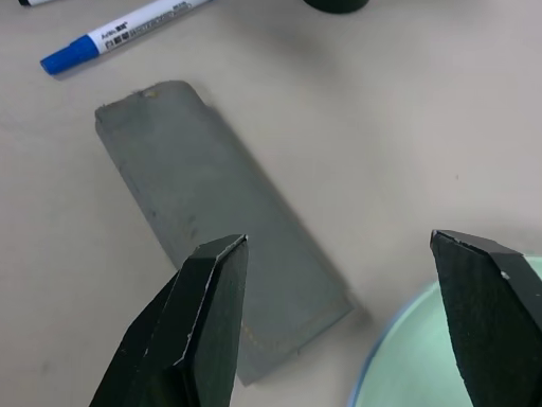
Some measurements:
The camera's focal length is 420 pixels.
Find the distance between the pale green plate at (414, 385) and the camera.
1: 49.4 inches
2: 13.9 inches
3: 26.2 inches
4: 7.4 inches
4
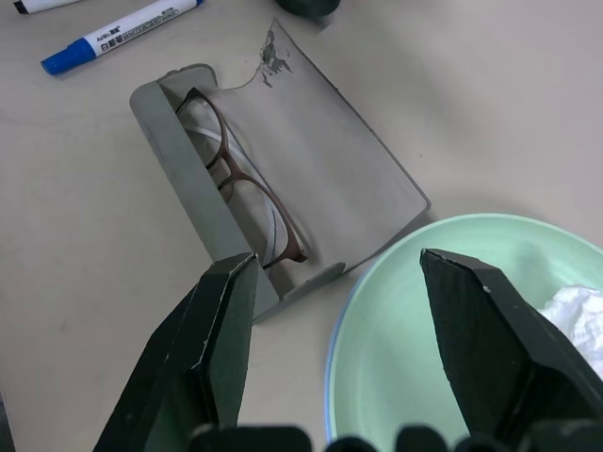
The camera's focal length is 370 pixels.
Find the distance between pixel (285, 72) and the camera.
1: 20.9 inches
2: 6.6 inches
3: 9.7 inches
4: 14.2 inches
3
